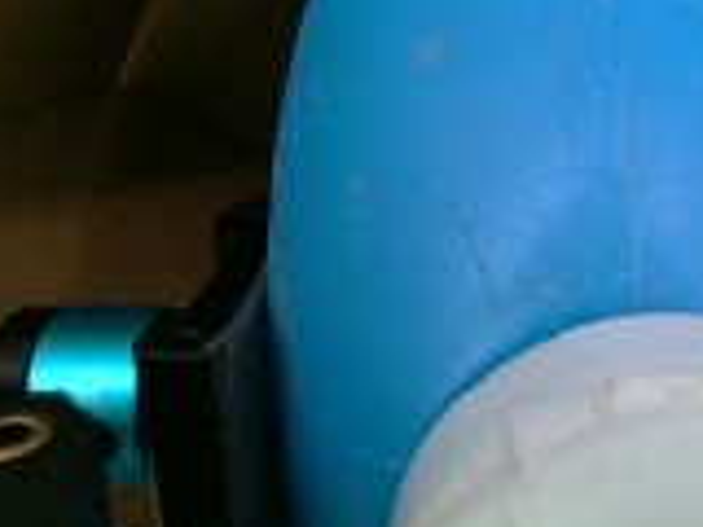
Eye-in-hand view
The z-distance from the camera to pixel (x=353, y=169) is 8 cm.
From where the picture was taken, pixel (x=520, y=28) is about 8 cm away.
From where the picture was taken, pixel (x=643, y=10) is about 8 cm away.
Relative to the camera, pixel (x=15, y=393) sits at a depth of 9 cm.
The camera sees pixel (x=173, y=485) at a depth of 9 cm.
